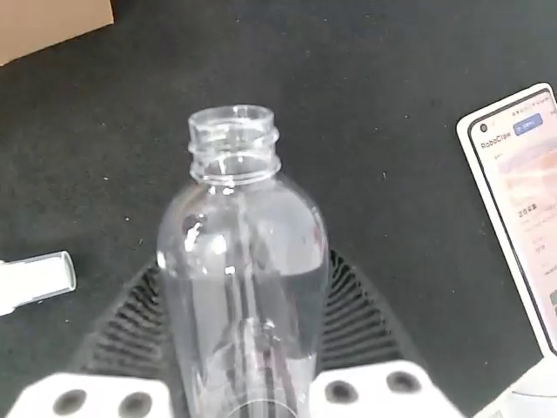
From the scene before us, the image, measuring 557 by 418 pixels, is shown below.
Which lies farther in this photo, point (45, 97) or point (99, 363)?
point (45, 97)

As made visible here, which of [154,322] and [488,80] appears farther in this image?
[488,80]

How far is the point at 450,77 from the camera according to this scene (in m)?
0.232

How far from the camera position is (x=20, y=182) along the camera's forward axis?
174 mm

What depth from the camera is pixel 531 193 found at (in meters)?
0.236

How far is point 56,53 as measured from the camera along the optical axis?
0.180m

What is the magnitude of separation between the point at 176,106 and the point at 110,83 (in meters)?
0.031

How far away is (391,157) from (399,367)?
0.517 ft

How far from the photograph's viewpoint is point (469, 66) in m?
0.236

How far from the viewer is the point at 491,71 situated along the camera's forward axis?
9.42 inches

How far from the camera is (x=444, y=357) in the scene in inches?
8.75

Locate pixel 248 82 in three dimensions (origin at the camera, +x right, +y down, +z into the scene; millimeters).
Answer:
(-12, -62, 202)

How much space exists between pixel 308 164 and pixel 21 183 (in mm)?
134

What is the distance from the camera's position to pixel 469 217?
230 millimetres

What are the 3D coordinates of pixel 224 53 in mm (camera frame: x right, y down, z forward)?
(-24, -76, 200)

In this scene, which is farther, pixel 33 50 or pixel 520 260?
pixel 520 260

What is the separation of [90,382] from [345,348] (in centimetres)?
5.3

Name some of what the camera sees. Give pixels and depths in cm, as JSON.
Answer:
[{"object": "phone", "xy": [520, 196], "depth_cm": 23.4}]
